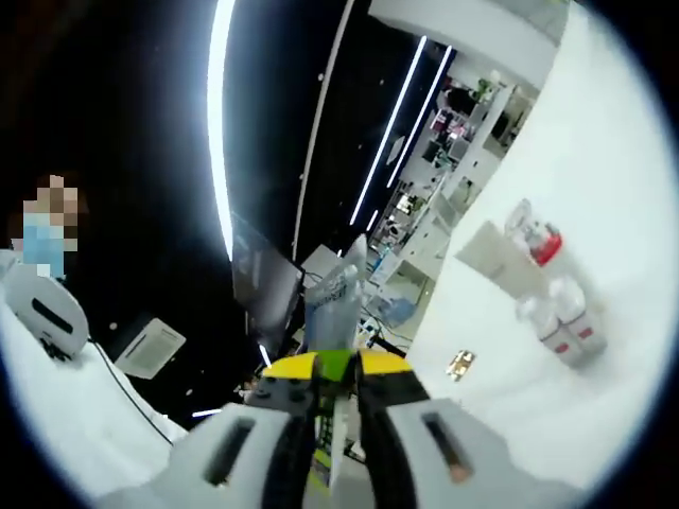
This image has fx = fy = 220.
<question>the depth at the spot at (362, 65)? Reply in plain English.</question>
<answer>Close to 2.42 meters.</answer>
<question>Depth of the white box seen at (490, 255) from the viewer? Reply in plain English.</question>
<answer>I'd estimate 0.18 meters.</answer>
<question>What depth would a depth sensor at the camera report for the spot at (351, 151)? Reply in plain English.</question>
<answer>It's about 3.89 meters away.</answer>
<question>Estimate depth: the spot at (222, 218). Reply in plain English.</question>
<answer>Looks like 2.03 meters.</answer>
